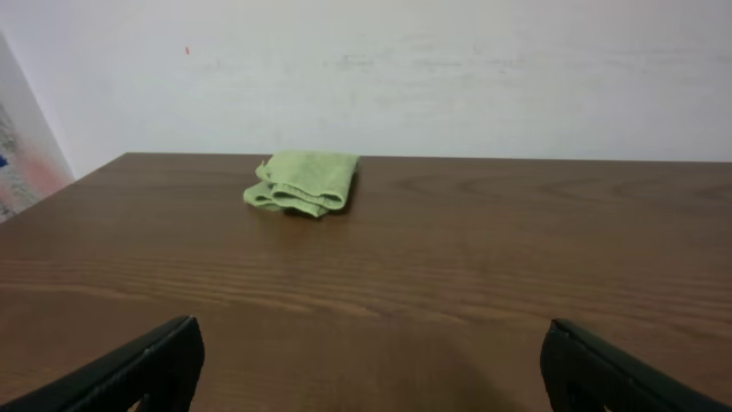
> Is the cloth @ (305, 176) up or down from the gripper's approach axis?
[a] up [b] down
b
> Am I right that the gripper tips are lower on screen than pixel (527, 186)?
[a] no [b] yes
b
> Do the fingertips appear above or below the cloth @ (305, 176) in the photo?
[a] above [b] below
b
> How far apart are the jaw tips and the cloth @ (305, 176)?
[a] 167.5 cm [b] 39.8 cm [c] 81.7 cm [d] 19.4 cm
b
